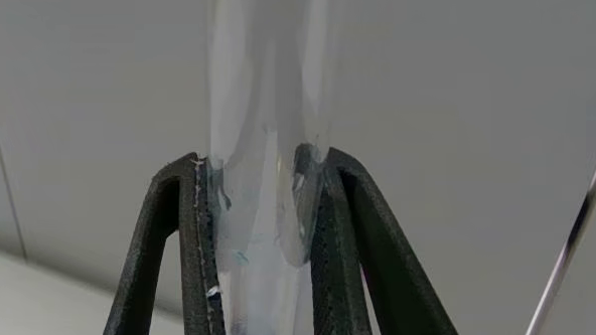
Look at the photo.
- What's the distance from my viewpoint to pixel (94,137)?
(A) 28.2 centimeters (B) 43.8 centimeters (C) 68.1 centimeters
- (B)
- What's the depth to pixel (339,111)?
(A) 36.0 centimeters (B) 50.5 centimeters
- (A)
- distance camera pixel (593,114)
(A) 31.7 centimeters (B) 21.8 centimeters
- (A)
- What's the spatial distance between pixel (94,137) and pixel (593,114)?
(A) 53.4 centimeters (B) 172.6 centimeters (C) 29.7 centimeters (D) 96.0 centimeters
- (C)
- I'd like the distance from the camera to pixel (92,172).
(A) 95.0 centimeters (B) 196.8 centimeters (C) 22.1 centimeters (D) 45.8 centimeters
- (D)
